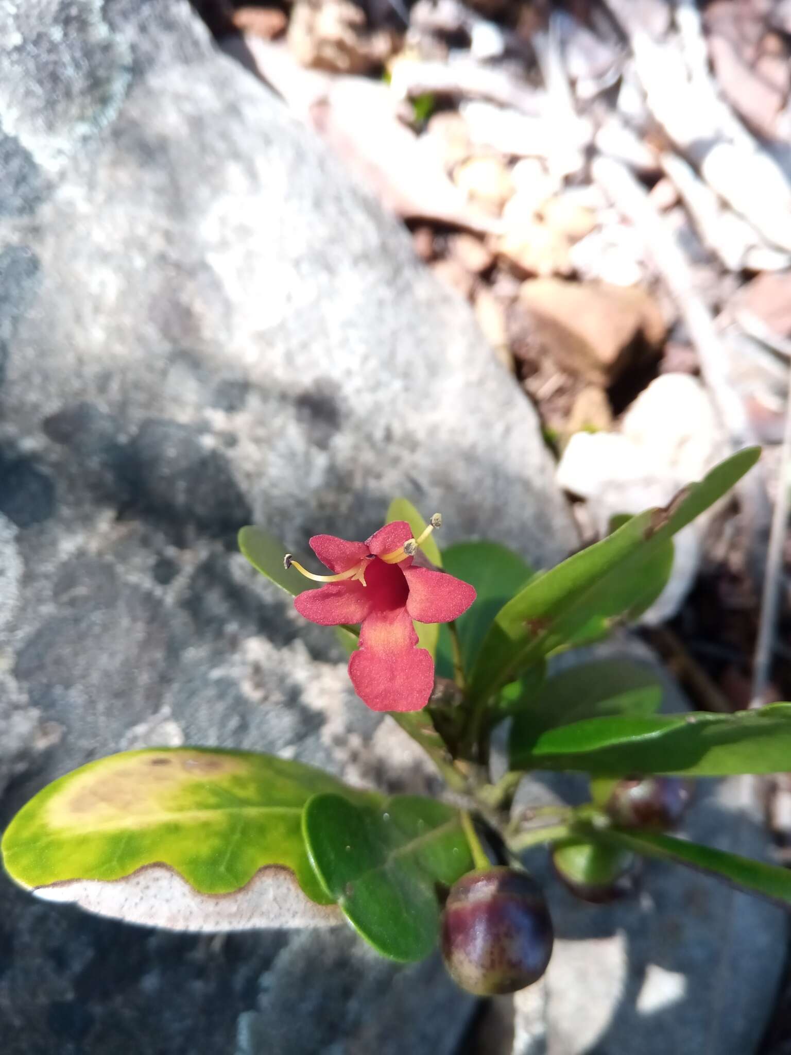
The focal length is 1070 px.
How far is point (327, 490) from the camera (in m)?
0.217
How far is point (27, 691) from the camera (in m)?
0.177
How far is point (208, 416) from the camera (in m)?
0.208
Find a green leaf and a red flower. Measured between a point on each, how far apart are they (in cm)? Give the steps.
Green leaf: at (591, 582), depth ≈ 14.8 cm
Red flower: at (383, 611), depth ≈ 13.5 cm
Gap in the image plane ≈ 2.9 cm
Depth gap = 14.8 - 13.5 = 1.3 cm
Distance = sqrt(gap in the image plane^2 + depth gap^2) = sqrt(2.9^2 + 1.3^2) = 3.2 cm
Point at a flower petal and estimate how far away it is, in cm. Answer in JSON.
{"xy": [391, 664], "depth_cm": 12.9}
